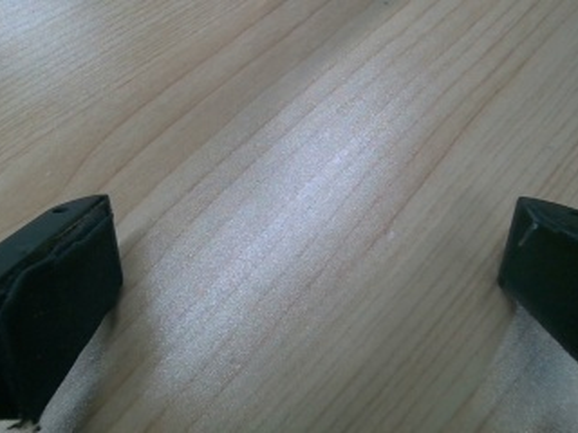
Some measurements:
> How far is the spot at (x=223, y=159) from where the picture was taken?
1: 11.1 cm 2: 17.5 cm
1
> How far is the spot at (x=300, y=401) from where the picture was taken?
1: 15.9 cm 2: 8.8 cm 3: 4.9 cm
2
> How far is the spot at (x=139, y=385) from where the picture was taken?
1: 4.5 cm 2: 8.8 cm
2
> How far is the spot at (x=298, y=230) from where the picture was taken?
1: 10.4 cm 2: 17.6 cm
1
